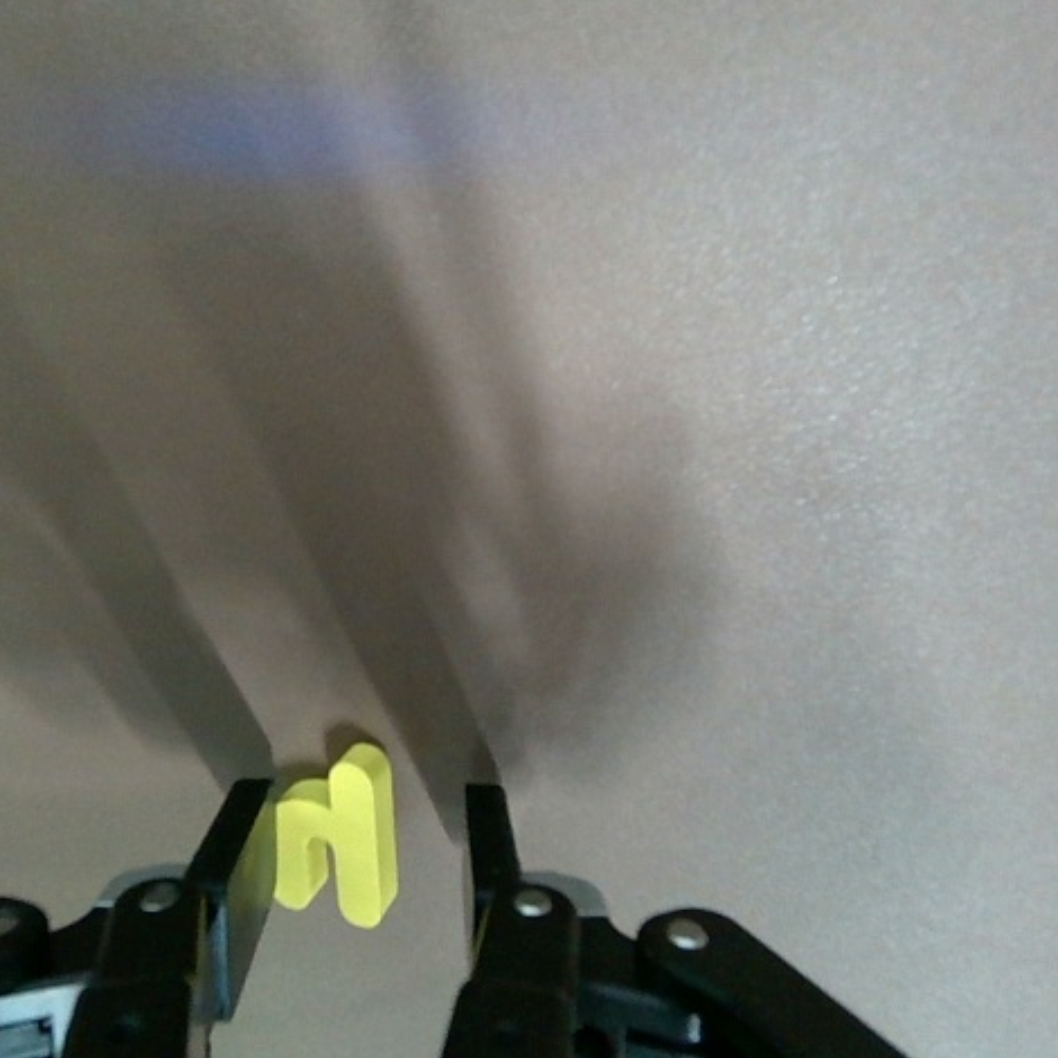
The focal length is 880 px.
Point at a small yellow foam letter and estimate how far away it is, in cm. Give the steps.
Pixel: (343, 811)
Edges: (278, 835), (395, 835)
Size in pixels = 395 - 278 = 117 px
True size: about 2.1 cm
Distance from the camera = focal length * true size / size in pixels = 880 * 2.1 / 117 = 15.8 cm
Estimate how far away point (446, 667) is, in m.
0.144
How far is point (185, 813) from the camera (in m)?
0.169
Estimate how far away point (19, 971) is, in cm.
10.5
